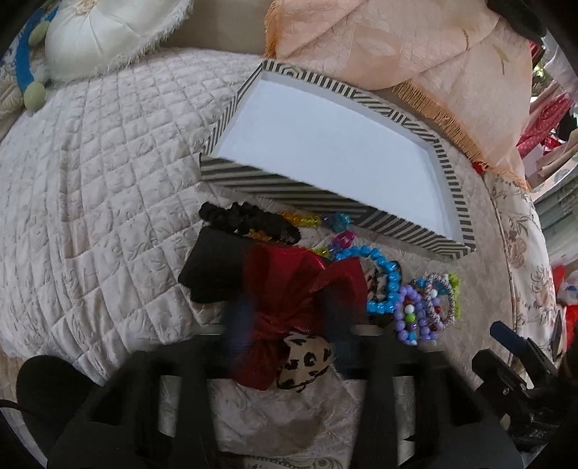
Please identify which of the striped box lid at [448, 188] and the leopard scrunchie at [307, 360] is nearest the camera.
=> the leopard scrunchie
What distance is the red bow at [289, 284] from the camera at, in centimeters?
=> approximately 10.4 cm
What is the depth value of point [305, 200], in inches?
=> approximately 7.3 in
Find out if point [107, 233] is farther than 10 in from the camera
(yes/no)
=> no
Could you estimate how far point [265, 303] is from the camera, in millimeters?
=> approximately 106 mm
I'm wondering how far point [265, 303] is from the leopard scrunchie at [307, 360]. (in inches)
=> approximately 1.5 in
